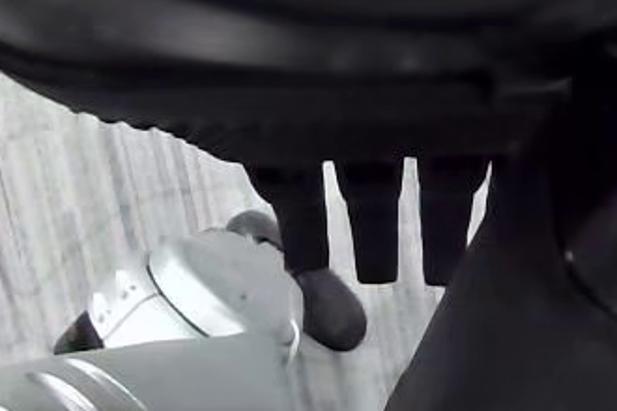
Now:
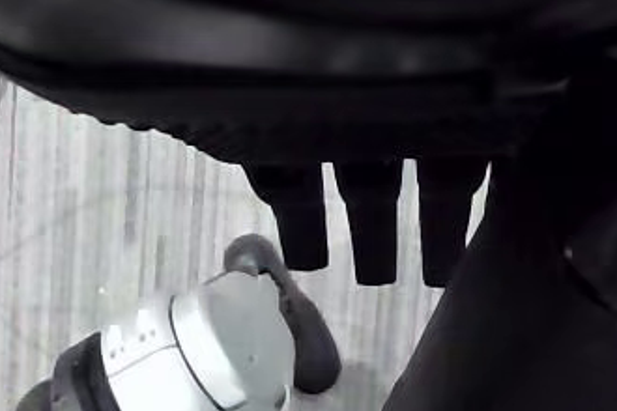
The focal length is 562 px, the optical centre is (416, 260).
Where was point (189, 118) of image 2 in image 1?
on the gripper
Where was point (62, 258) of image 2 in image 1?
[79, 281]
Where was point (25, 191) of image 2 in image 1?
[26, 226]
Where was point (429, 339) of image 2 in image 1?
on the gripper
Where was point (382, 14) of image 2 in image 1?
on the gripper
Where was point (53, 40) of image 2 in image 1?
on the gripper
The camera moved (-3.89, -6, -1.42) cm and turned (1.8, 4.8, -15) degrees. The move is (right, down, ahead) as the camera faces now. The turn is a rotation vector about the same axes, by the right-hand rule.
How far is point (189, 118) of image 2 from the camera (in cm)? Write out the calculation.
Match in image 1: it moves with the camera, so can't triangulate
Estimated depth ≈ 7.0 cm
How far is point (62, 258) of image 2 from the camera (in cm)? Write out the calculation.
Match in image 1: (79, 281)
Lens distortion: small
Corrected for the turn = (79, 281) rotated by (-1.8, -4.8, 15) degrees = (16, 201)
Shift in y = 201 - 258 = -57 px
Pixels from centre = 201 - 260 = -59 px
Depth = (focal length · move down - pixels from centre · move ahead) / shift = (562 · (-6) - (-59) · (-1.42)) / (-57) = (-3372 - 83.78) / (-57) = -3455.78 / (-57) = 60.6 cm
